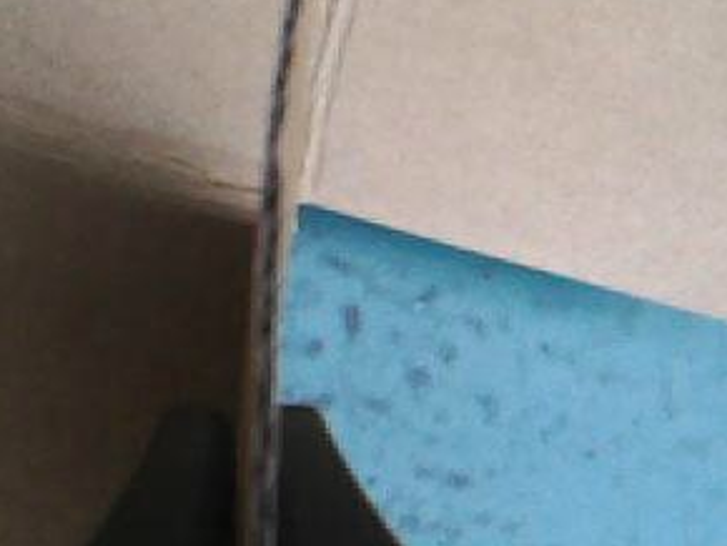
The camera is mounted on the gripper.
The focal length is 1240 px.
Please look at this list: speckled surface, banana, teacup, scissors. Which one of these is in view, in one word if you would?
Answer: Surface
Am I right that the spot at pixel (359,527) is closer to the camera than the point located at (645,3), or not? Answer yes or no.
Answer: Yes.
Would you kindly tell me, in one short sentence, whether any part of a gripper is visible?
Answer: Yes, dark gripper fingers are visible at the bottom.
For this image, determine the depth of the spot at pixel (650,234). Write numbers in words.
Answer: Twenty-four centimetres.
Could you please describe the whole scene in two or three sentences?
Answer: A thin, upright divider that looks like cardboard runs down the picture, with dark gripper fingers on either side of its lower end. To its right is a light blue surface with dark speckles, below a plain beige panel. The area to the left is beige at the top and falls into deep brown shadow lower down.
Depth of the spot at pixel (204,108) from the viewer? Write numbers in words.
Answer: Twenty centimetres.
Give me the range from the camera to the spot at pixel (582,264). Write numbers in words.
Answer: Twenty-four centimetres.
